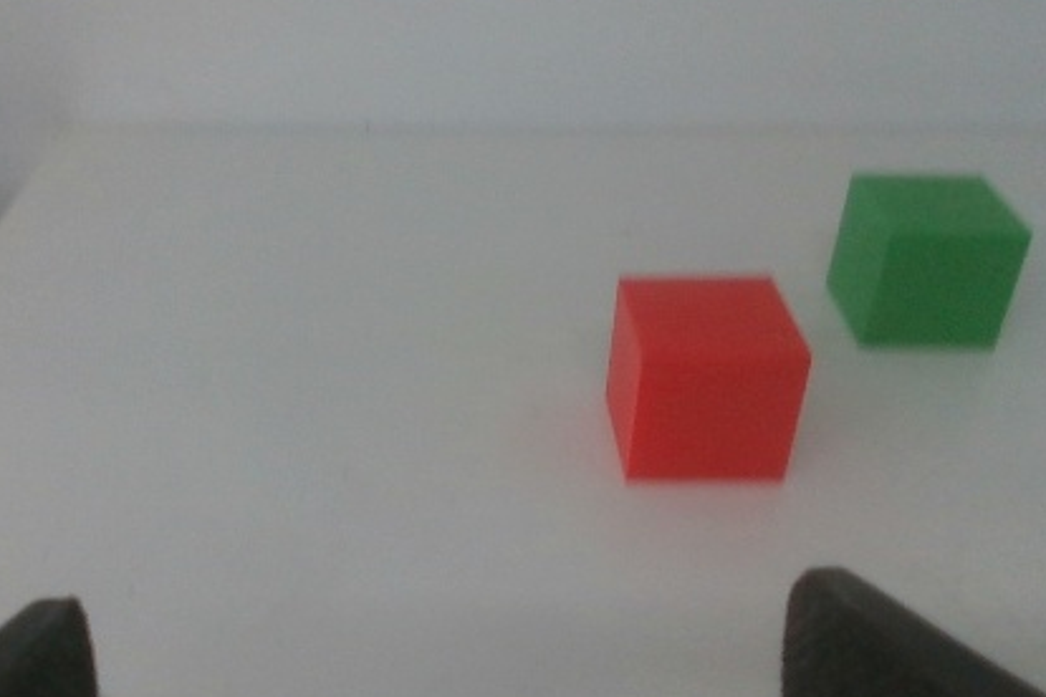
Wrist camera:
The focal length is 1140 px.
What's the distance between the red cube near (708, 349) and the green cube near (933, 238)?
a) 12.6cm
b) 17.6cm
a
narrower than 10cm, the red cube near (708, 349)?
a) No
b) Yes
b
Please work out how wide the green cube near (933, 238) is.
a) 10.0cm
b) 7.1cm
b
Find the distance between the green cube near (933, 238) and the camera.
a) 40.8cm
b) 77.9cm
a
